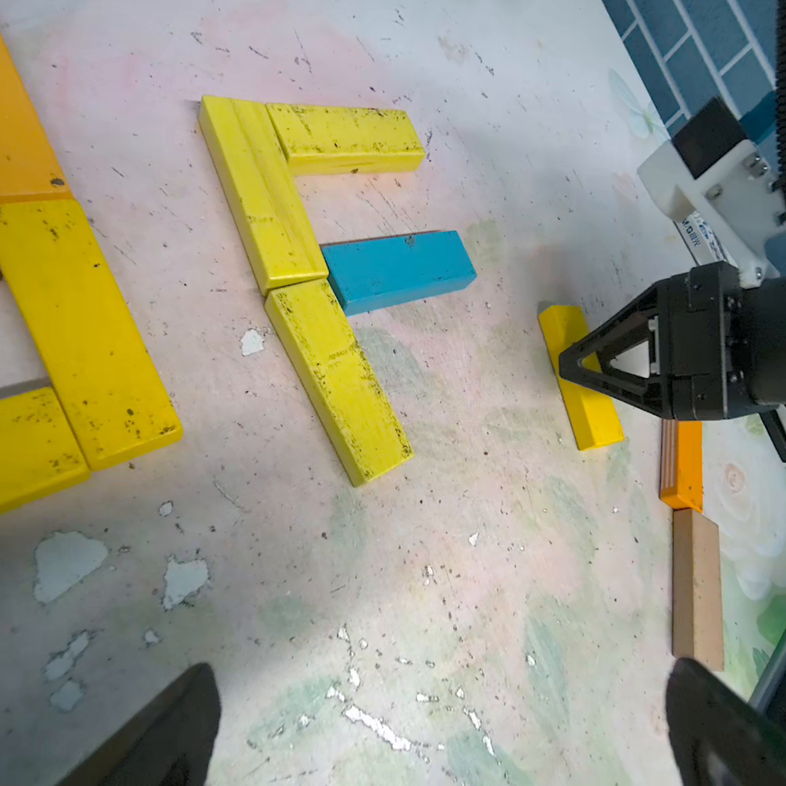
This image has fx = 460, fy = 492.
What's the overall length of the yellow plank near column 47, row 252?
9.1 cm
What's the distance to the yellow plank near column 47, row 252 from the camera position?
15.8 cm
